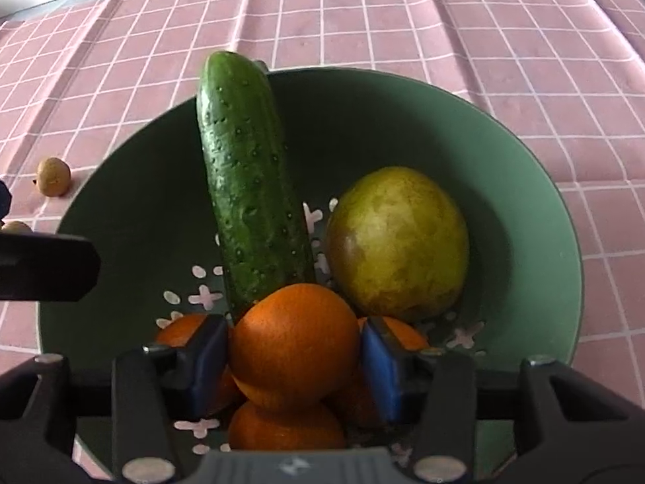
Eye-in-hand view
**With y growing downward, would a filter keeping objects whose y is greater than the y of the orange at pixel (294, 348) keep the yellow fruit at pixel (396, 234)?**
No.

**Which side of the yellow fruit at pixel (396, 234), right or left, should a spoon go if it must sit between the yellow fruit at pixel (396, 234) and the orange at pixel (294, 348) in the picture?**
Left.

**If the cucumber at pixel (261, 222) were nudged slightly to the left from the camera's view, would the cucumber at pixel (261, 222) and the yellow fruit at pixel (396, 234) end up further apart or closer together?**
Further apart.

